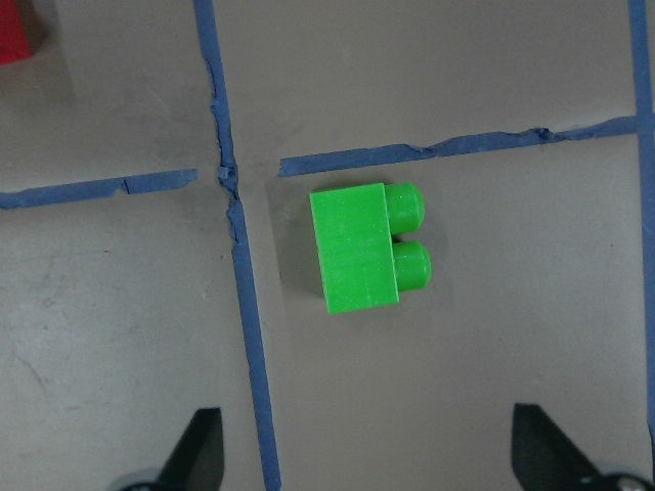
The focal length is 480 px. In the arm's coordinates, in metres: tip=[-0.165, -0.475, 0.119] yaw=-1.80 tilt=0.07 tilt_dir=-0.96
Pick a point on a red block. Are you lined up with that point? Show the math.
Red block: at (14, 48)
Going straight down, the gripper lands at: (341, 333)
Error right in the picture ≈ -0.164 m
Error up in the picture ≈ 0.156 m
Picture right, in the arm's axes = (cos(yaw), sin(yaw)) = (cos(-1.80), sin(-1.80)) = (-0.227, -0.974)
Picture up, in the arm's axes = (-sin(yaw), cos(yaw)) = (0.974, -0.227)
Move = error right × picture right + error up × picture up = -0.164 × (-0.227, -0.974) + 0.156 × (0.974, -0.227) = (0.189, 0.124) m
Target = tip + move = (-0.165, -0.475) + (0.189, 0.124) = (0.024, -0.351) m
Distance to move = √(0.189² + 0.124²) = 0.226 m
Lined up (within 0.02 m)? 0.226 ≥ 0.02, so no
